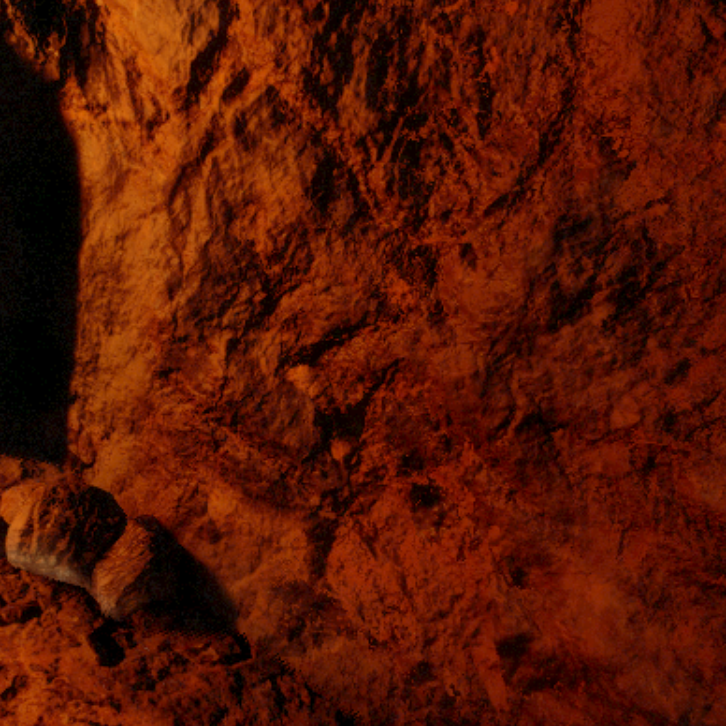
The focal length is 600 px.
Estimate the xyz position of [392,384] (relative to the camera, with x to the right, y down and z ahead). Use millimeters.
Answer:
(64, 55, 1498)

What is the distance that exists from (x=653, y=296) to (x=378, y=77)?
795mm

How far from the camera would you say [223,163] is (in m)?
1.58

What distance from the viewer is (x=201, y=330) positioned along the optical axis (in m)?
1.63

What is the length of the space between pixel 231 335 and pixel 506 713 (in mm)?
1104

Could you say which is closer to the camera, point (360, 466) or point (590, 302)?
point (590, 302)

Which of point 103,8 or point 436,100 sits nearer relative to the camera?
point 436,100

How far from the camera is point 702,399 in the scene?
49.2 inches

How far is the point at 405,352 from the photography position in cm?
149

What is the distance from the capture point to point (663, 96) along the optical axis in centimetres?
133

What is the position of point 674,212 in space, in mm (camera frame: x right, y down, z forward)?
(622, -304, 1309)

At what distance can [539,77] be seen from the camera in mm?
1395

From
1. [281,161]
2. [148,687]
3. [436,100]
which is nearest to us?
[148,687]

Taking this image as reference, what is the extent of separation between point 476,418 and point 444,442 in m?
0.09

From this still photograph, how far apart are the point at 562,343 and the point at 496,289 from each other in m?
0.19

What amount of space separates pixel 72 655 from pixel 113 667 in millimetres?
98

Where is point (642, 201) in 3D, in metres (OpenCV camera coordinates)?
(0.57, -0.33, 1.34)

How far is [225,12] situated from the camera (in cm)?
152

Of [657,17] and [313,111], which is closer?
[657,17]

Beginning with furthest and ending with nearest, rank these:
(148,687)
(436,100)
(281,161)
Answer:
(281,161), (436,100), (148,687)

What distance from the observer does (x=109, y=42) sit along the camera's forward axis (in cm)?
162

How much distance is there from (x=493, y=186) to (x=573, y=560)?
0.85 metres

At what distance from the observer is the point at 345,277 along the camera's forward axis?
59.8 inches
